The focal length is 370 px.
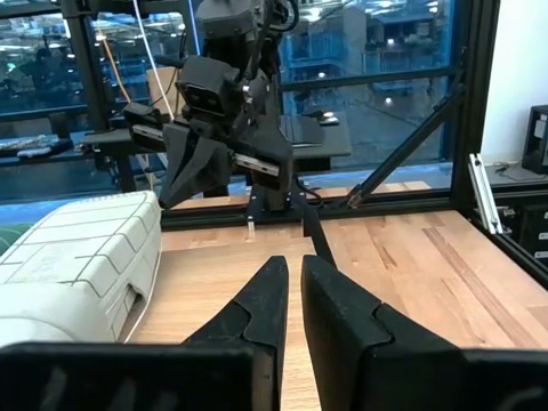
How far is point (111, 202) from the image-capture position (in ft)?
1.162

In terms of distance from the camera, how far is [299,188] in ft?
2.792

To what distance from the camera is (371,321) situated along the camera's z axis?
67 mm

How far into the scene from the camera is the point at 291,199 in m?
0.802

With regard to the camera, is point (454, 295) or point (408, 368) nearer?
point (408, 368)

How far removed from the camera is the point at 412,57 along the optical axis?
3376mm

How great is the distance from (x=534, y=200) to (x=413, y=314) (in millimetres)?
487

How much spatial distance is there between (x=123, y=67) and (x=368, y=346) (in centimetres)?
341.8

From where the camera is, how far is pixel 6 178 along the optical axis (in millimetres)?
3302

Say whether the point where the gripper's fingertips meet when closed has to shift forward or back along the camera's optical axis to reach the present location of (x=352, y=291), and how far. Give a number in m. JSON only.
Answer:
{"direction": "back", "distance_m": 0.030}

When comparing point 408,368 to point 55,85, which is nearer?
point 408,368

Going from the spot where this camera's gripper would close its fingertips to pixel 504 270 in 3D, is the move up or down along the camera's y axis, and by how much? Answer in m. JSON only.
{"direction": "down", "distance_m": 0.080}

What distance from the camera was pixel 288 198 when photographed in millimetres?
784

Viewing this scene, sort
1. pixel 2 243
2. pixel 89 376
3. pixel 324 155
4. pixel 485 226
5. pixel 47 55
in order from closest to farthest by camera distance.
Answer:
pixel 89 376
pixel 2 243
pixel 485 226
pixel 324 155
pixel 47 55

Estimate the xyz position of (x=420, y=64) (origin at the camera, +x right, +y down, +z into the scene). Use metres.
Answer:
(1.331, -1.281, 3.398)

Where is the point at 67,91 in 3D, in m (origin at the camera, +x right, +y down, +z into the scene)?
(-1.809, -0.997, 3.168)

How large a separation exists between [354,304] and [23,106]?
3.935 metres

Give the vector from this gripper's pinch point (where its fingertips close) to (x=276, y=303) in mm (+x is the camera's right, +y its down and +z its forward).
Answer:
(-6, 0, -36)

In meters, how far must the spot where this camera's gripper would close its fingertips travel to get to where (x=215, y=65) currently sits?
0.288

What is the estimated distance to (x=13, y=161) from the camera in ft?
6.339

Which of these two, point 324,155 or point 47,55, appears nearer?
point 324,155

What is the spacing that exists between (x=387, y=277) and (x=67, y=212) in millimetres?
454

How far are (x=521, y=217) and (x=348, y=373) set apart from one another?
0.889 m

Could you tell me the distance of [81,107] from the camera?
10.562 ft

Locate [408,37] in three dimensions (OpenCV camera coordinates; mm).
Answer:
(1191, -1498, 3322)

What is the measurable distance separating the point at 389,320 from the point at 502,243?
0.699 m

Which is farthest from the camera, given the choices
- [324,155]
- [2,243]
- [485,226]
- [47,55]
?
[47,55]
